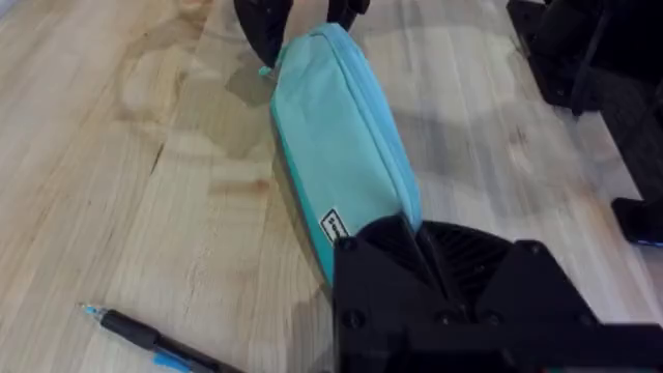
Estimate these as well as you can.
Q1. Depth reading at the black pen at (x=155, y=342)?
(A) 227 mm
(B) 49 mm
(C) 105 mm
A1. A

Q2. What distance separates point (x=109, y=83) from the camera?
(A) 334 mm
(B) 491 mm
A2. A

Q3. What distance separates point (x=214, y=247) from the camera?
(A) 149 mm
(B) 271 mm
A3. B

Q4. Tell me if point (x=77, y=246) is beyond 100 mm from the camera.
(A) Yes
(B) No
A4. A

